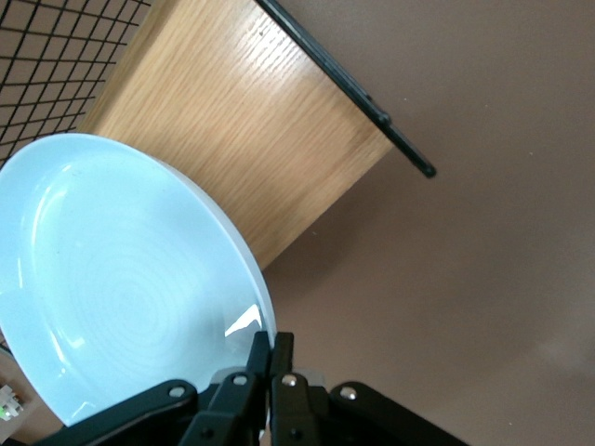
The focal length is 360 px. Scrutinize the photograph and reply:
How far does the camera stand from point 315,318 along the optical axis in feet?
1.513

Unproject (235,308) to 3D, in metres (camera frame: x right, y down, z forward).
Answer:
(-0.029, 0.038, 0.164)

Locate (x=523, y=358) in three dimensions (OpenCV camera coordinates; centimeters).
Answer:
(28.5, 17.0, 45.3)

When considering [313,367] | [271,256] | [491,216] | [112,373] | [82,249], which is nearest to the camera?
[82,249]

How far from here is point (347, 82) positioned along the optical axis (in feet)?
0.417

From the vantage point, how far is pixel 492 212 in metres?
0.384

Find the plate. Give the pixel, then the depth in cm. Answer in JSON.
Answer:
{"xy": [122, 279], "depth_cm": 18.3}

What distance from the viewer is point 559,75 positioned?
0.328m

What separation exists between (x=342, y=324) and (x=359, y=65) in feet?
1.001

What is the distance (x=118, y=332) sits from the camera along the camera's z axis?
19.6 cm

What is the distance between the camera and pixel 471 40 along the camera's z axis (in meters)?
0.325

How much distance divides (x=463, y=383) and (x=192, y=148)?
1.517ft

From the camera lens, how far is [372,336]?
464 millimetres

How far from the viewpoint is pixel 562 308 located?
42.0 centimetres

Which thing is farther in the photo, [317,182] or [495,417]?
[495,417]

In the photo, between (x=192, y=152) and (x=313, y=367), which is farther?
(x=313, y=367)

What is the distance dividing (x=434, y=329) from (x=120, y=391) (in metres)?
0.368

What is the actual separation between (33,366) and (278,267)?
0.272 meters
